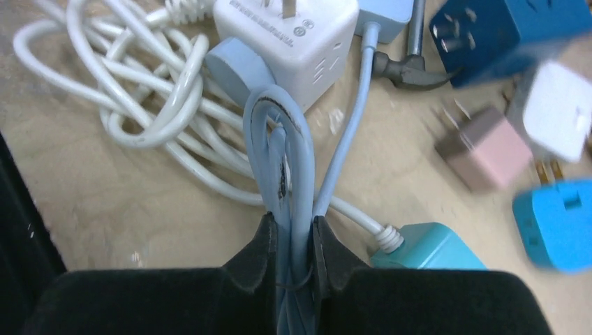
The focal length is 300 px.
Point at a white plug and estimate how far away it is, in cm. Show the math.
Location: (549, 111)
Opposite edges: (535, 158), (567, 68)
Size in pixels = √((567 − 535)² + (158 − 68)²) = 96 px
True size ≈ 6.9 cm
Depth = focal length × true size / size in pixels = 300 × 6.9 / 96 = 21.6 cm
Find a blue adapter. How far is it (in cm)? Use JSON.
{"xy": [496, 36], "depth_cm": 18.1}
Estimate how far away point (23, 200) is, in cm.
16.3
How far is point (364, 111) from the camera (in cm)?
20.9
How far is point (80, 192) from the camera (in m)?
0.17
